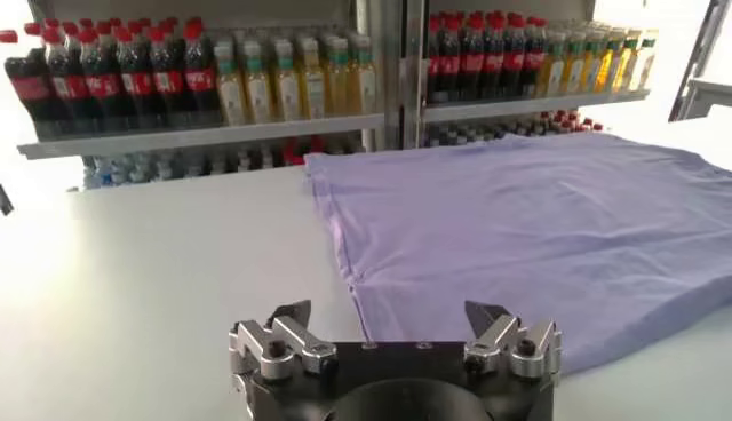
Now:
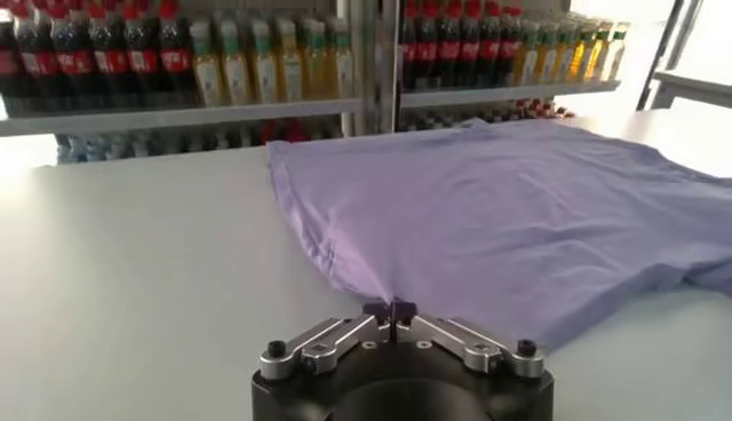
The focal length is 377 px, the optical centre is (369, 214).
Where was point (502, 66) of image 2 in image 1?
[527, 78]
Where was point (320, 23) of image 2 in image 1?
[343, 39]
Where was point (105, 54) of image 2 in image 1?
[132, 76]
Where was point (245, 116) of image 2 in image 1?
[267, 134]
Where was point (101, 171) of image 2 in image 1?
[129, 194]
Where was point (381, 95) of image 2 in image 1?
[405, 110]
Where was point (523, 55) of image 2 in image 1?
[548, 66]
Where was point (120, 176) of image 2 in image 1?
[148, 200]
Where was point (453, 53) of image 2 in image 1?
[477, 65]
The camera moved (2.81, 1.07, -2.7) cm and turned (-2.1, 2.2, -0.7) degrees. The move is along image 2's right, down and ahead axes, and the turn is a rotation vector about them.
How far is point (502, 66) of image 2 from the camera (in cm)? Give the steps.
Same point in image 1: (527, 78)
Lens distortion: small
Without the rotation = (527, 78) rotated by (2.1, -2.2, 0.7) degrees = (514, 66)
Shift in x = 514 − 502 = 12 px
Pixels from centre = 514 − 369 = 145 px
Depth = (focal length × move right − pixels from centre × move ahead) ÷ shift = (377 × 2.81 − 145 × (-2.7)) ÷ 12 = (1059.37 − (-391.5)) ÷ 12 = 1450.87 ÷ 12 = 120.9 cm
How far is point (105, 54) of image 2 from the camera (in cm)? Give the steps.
Same point in image 1: (132, 76)
Lens distortion: small
Without the rotation = (132, 76) rotated by (2.1, -2.2, 0.7) degrees = (109, 53)
Shift in x = 109 − 105 = 4 px, too small to triangulate
Depth by eye ≈ 85.8 cm
